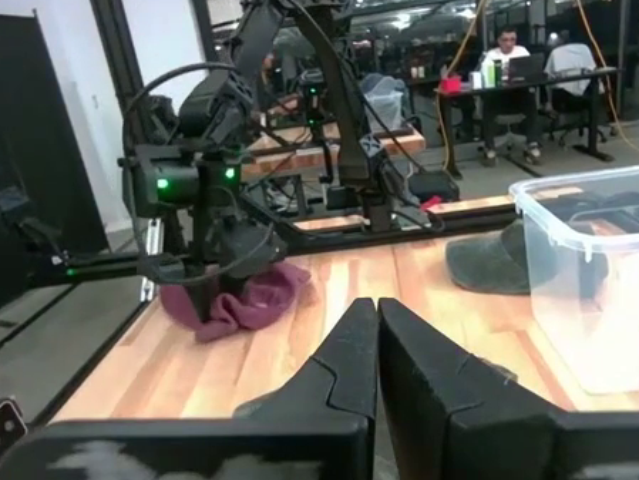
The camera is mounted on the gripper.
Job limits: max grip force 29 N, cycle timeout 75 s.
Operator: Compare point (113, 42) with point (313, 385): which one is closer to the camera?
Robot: point (313, 385)
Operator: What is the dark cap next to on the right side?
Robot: The dark cap is next to the clear plastic bin.
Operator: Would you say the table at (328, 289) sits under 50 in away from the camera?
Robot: Yes.
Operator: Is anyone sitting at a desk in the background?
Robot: Yes, a person in a white top is sitting at a dark desk in the back.
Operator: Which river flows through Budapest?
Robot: The Danube
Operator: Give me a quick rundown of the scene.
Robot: It's an indoor workspace seen past a black gripper, with a wooden tabletop in front. A black robot arm with green lights is over a purple cloth on the left, and a dark cap and a clear plastic bin are on the right. Behind that there are more work surfaces, a seated person and big windows.
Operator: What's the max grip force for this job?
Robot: The max grip force is 29 N.
